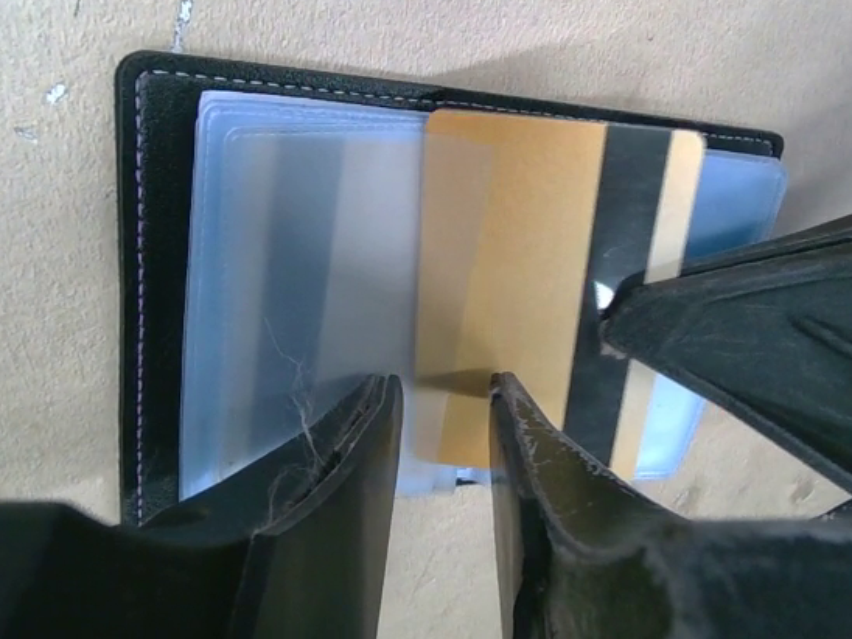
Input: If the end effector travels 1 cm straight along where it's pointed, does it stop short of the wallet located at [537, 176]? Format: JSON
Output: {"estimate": true}
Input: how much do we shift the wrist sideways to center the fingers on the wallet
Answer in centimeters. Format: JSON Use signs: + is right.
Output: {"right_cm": 2}
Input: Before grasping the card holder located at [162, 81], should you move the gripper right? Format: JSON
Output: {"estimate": false}
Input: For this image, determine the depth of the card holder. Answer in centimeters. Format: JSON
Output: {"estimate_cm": 11}
